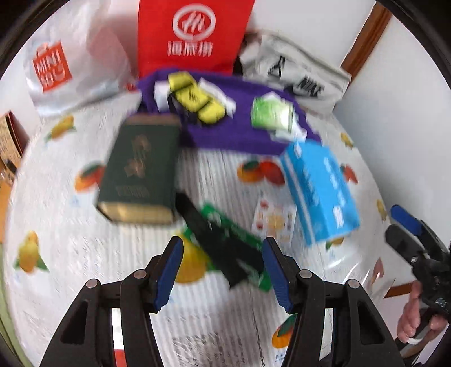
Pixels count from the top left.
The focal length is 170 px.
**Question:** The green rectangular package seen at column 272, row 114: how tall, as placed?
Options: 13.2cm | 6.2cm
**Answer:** 6.2cm

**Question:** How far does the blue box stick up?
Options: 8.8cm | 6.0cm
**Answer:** 6.0cm

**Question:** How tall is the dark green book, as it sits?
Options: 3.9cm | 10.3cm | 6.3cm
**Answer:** 6.3cm

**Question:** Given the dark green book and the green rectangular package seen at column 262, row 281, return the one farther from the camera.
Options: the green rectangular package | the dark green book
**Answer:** the green rectangular package

